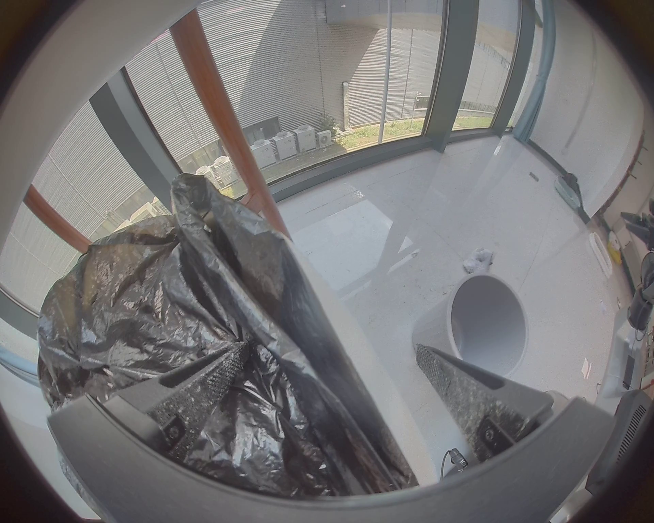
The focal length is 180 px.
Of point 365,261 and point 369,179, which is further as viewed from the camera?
point 369,179

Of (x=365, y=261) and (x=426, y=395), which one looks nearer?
(x=426, y=395)

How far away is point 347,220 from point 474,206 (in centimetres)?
67.6

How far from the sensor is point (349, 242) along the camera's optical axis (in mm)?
651

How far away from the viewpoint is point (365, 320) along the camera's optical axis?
0.514 metres

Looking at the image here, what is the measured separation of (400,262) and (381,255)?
0.239 feet

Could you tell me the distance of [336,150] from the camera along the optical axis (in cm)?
75.7

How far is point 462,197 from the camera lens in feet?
2.440

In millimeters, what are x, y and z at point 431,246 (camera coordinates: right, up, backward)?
(403, 59, -623)

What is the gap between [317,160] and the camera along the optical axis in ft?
2.470

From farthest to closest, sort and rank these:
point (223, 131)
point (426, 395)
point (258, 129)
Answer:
point (258, 129)
point (426, 395)
point (223, 131)

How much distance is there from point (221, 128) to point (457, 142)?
1.683 metres

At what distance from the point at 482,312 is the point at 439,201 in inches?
23.39

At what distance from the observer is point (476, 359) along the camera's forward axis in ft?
1.091

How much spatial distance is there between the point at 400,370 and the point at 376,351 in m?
0.091

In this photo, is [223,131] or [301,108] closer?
[223,131]

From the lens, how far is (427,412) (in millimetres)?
366

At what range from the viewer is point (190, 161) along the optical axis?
47.0 cm

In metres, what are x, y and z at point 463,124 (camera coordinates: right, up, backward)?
(1.076, 1.092, -0.947)

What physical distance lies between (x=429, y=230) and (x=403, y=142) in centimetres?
63.2

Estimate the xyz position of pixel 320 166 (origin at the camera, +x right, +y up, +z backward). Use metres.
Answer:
(-0.032, 0.458, -0.787)

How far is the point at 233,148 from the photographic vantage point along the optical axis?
0.148 meters

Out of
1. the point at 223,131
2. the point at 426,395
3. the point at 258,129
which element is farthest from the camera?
the point at 258,129
